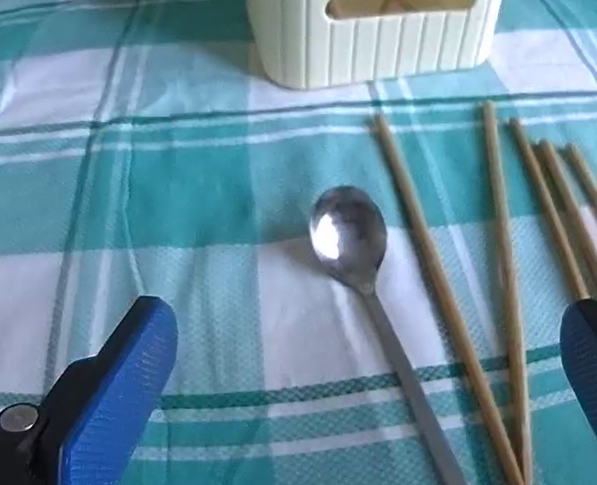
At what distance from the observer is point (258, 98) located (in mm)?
329

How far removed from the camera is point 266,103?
327mm

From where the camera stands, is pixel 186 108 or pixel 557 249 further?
pixel 186 108

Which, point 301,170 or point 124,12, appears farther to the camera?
point 124,12

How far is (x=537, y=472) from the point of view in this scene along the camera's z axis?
191 millimetres

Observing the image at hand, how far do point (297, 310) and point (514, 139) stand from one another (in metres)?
0.168

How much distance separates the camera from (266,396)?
0.717 ft

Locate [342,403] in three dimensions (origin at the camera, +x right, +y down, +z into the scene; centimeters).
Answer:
(1.6, 6.5, 21.5)

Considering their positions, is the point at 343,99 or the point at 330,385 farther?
the point at 343,99

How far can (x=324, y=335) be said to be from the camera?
0.234 metres

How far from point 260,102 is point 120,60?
11.3 cm

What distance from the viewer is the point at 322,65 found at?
320mm

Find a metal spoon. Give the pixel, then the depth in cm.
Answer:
(352, 244), 24.5 cm

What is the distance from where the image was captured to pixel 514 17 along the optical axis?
1.274ft

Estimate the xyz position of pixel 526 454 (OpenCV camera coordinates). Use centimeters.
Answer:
(8.7, 8.7, 19.4)

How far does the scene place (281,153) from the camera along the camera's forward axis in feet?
0.984

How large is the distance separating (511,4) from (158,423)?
406 mm

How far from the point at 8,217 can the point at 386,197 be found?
0.206 m
